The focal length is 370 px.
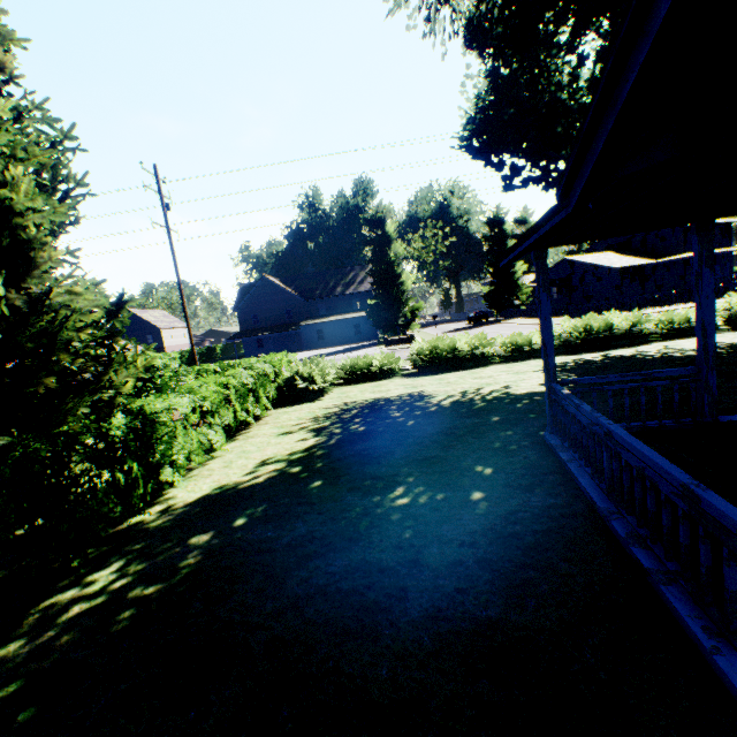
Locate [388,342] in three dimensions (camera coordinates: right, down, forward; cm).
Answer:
(186, -239, 3403)

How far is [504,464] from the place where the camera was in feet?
21.1

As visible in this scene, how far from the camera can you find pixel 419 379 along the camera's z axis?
620 inches

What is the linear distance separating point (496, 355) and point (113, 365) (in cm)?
1471

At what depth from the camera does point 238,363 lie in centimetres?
1817

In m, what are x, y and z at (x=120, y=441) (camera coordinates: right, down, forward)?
(-4.02, 1.18, 5.96)

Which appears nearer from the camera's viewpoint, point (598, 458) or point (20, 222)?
point (598, 458)

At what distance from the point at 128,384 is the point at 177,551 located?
390 cm

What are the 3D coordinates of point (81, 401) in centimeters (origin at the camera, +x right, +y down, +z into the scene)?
(-504, 58, 646)

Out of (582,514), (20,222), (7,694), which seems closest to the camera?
(7,694)

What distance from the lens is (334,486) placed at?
6.57 m

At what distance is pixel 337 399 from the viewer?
14195 mm

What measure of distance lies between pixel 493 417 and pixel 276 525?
230 inches

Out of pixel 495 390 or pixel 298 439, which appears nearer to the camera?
pixel 298 439

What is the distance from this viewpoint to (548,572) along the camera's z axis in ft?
12.5

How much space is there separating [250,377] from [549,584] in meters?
10.2

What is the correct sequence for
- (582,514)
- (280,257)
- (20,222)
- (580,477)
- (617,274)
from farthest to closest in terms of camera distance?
(280,257) > (617,274) > (20,222) > (580,477) > (582,514)

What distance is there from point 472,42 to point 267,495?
58.9ft

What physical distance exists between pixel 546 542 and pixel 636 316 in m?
16.6

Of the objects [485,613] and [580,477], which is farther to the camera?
[580,477]

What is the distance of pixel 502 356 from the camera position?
17078 mm

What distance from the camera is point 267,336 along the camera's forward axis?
5459 centimetres

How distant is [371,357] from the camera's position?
17.5 metres
